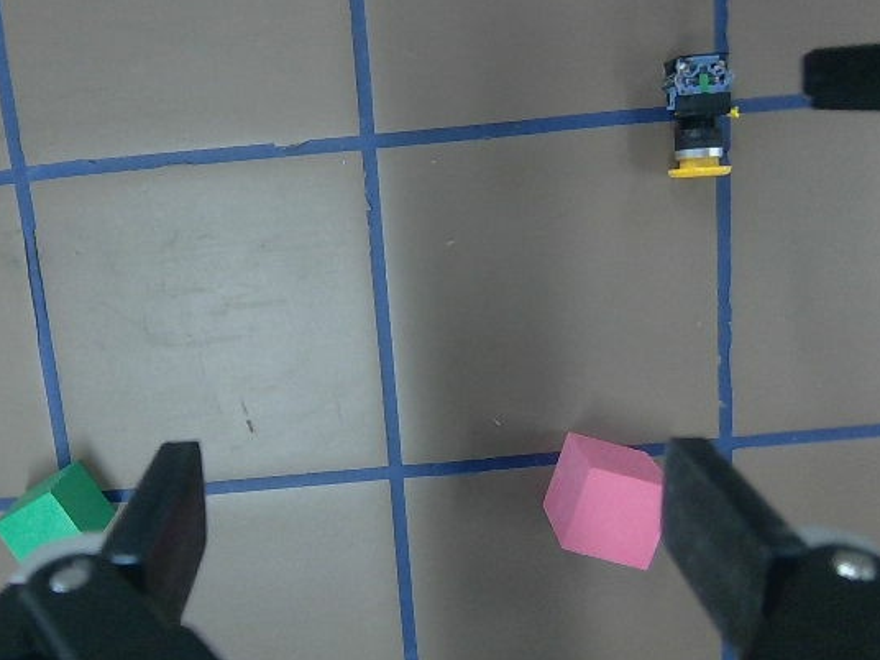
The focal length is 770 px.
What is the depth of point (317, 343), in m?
0.542
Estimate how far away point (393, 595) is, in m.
0.576
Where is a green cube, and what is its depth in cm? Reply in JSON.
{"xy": [66, 506], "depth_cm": 51.7}
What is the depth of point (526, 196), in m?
0.523
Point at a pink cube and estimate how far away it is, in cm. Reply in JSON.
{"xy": [606, 486], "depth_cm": 49.1}
